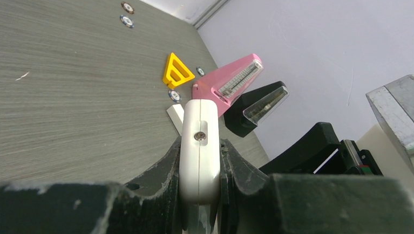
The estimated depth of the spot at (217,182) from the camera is 3.6 inches.
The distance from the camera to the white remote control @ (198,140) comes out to 3.9 inches.
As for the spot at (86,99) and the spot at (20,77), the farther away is the spot at (86,99).
